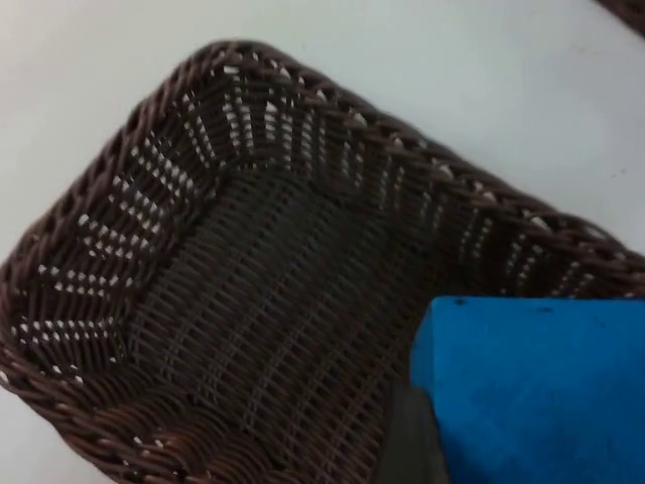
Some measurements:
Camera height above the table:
307 mm.
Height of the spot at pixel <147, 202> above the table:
33 mm.
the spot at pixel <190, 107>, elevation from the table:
51 mm.
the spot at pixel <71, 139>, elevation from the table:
0 mm.
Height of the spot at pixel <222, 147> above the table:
23 mm.
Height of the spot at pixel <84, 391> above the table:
50 mm.
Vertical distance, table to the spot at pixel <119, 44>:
0 mm.
